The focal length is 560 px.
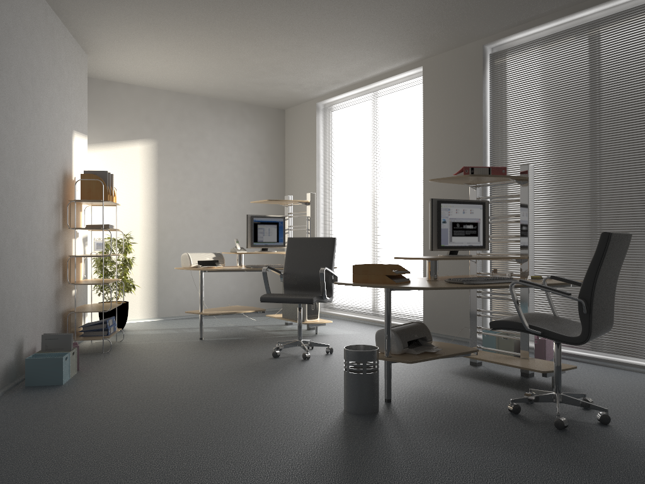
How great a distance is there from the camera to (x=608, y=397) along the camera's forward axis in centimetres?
357

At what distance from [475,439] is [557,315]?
109cm

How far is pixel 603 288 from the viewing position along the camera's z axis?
3.02m

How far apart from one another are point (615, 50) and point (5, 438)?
4997 mm

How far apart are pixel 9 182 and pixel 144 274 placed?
133 inches

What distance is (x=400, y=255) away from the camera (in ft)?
21.3

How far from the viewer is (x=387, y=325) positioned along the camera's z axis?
137 inches

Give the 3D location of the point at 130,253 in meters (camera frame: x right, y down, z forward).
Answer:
(-2.41, 0.15, 7.01)

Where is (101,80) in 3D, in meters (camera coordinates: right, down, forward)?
(-2.69, -1.97, 6.81)

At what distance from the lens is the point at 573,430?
294 cm

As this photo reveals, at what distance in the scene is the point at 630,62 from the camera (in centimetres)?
441

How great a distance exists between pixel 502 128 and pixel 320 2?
2.09 metres

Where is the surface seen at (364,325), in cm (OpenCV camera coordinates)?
(50, 100, 672)

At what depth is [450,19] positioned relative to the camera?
197 inches

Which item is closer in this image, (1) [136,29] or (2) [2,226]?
(2) [2,226]

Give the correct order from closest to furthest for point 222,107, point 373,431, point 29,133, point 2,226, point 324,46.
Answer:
point 373,431
point 2,226
point 29,133
point 324,46
point 222,107

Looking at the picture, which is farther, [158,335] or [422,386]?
[158,335]

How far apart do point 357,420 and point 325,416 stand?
19 centimetres

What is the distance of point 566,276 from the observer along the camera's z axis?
15.9 feet

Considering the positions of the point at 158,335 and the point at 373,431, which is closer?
the point at 373,431

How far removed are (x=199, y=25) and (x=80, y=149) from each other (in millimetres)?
1778

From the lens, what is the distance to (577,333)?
307 cm

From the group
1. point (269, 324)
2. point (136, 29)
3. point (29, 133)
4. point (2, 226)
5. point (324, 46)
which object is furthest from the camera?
point (269, 324)
